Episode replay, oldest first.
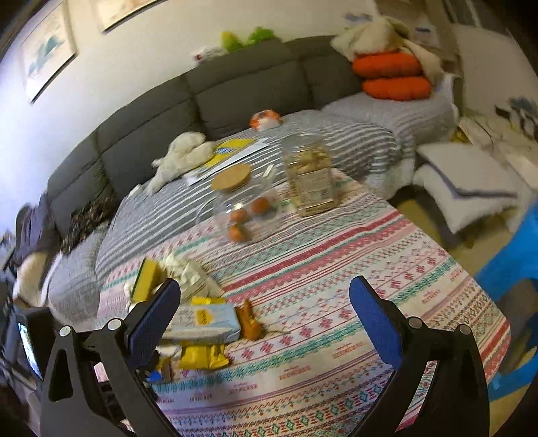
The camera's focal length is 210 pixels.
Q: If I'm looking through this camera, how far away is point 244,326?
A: 25.9 centimetres.
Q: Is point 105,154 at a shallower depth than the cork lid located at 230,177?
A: No.
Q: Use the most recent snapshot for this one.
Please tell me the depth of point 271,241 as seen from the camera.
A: 39.8 centimetres.
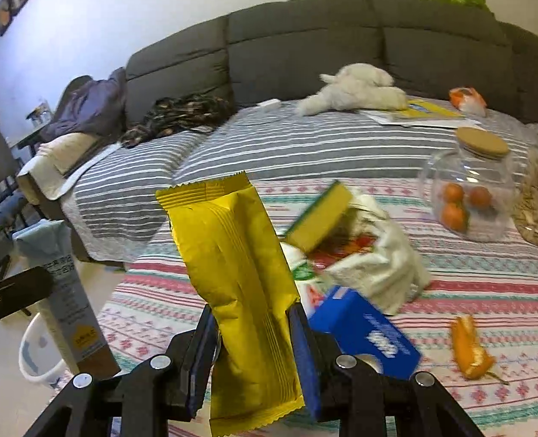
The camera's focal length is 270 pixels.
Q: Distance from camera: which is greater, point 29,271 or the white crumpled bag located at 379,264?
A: The white crumpled bag located at 379,264.
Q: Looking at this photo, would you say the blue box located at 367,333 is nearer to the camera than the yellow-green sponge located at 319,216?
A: Yes.
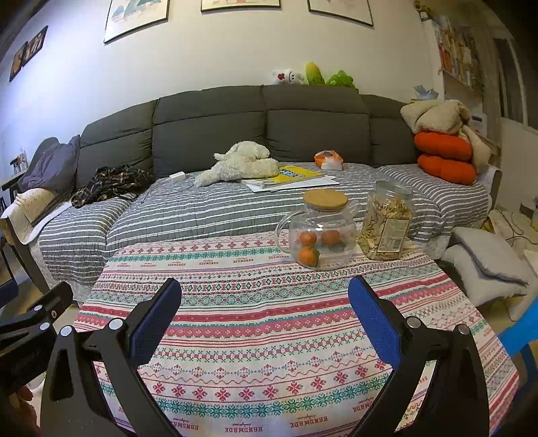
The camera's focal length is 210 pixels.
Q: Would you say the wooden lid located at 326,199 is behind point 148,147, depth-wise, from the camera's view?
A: No.
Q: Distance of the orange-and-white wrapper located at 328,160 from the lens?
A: 80.5 centimetres.
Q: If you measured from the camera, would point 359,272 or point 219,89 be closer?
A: Point 359,272.
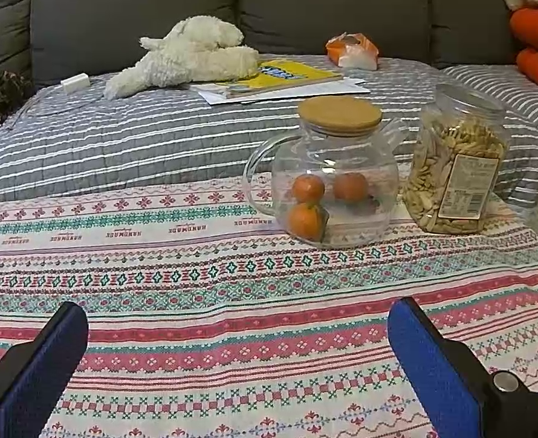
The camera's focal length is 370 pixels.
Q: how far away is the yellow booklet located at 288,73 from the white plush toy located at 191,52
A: 19.1 centimetres.
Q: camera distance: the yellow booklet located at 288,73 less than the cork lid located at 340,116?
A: No.
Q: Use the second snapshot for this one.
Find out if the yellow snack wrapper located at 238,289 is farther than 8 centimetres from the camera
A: Yes.
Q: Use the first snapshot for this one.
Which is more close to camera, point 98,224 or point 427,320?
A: Point 427,320.
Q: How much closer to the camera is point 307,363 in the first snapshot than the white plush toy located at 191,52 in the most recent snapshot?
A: 39.4 centimetres.
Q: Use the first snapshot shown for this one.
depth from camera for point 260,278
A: 33.7 centimetres.
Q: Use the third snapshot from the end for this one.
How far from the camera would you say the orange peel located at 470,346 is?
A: 16.1 centimetres.
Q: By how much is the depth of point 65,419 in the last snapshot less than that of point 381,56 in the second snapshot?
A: 53.2 centimetres.
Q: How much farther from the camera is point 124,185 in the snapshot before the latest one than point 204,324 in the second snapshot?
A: 61.8 centimetres.
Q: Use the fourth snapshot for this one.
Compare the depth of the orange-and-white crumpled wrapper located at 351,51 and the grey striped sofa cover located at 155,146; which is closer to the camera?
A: The grey striped sofa cover.
